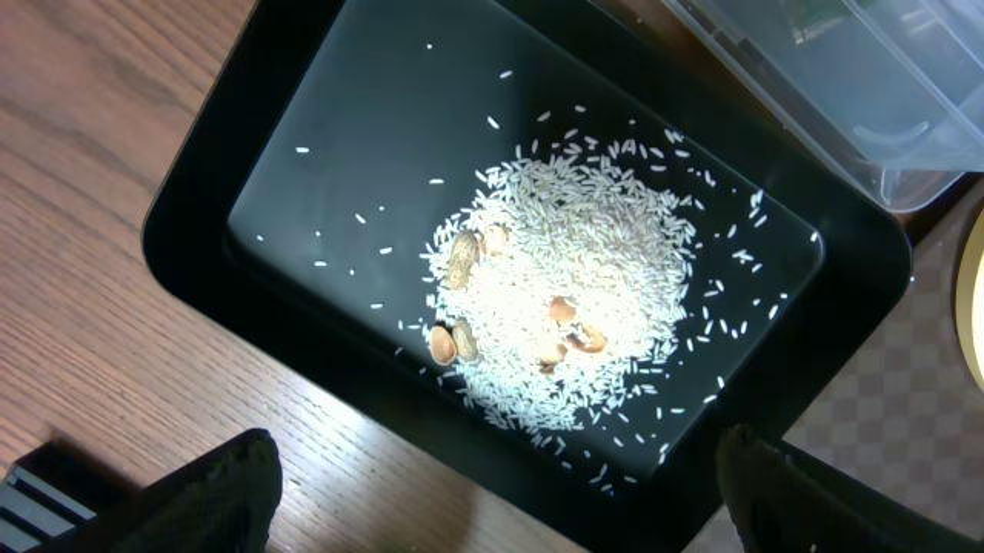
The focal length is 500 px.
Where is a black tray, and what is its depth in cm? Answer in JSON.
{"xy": [402, 91], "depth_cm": 22.5}
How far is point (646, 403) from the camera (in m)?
0.250
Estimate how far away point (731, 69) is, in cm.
21.5
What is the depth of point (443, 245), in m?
0.237
